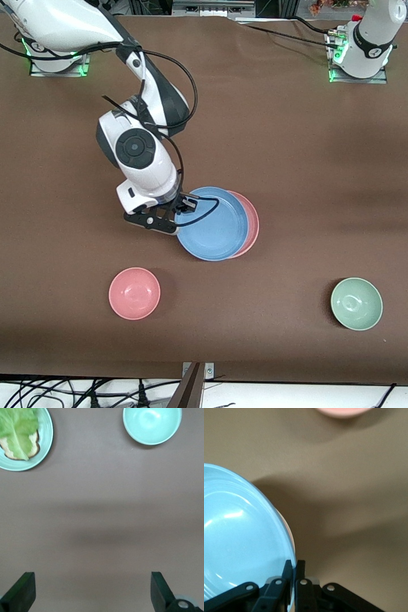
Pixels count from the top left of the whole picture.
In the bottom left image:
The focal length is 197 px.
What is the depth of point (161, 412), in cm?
48.5
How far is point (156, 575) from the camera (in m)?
0.141
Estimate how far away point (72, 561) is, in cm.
57.0
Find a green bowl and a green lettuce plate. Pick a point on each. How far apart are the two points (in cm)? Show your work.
Green bowl: pixel (152, 413), depth ≈ 49.0 cm
Green lettuce plate: pixel (12, 428), depth ≈ 47.8 cm
Offset across the image ≈ 34.7 cm
Depth offset = 49.0 - 47.8 = 1.2 cm
Straight-line distance = sqrt(offset across the image^2 + depth offset^2) = sqrt(34.7^2 + 1.2^2) = 34.7 cm
